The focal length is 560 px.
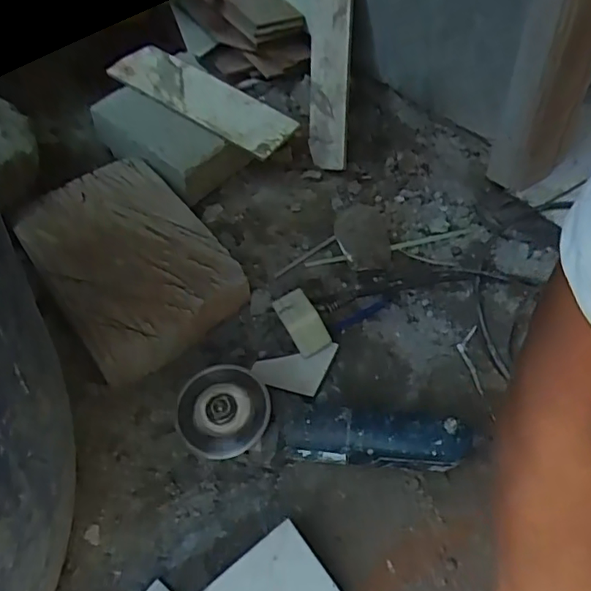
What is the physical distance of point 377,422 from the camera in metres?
0.557

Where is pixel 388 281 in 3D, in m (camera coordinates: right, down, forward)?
(0.125, -0.019, 0.754)

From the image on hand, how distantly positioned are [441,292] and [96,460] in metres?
0.461

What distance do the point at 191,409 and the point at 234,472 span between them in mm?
96

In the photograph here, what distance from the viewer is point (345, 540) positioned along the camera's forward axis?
0.554m

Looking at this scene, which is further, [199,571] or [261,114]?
[261,114]

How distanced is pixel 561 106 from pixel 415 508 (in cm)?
49.4

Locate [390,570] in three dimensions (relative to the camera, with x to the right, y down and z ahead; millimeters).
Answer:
(90, 261, 531)

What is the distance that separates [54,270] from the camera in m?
0.697

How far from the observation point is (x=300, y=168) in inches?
36.26

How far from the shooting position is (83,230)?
2.445ft

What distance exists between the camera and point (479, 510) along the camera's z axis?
1.813 feet

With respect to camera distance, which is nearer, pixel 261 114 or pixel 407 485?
pixel 407 485

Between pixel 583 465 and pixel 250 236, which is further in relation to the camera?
pixel 250 236

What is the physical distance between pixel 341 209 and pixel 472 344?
292mm

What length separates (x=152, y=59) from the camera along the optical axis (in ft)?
3.082

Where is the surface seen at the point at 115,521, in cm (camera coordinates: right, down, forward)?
(-17.8, 22.3, 55.3)

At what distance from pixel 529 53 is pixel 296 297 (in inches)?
14.74

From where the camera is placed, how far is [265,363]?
681 mm

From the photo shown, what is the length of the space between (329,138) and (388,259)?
239mm

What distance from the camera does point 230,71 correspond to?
104.9 centimetres

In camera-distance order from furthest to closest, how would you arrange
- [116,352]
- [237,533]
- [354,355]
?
[354,355] → [116,352] → [237,533]

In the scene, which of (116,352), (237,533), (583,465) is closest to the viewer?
(583,465)
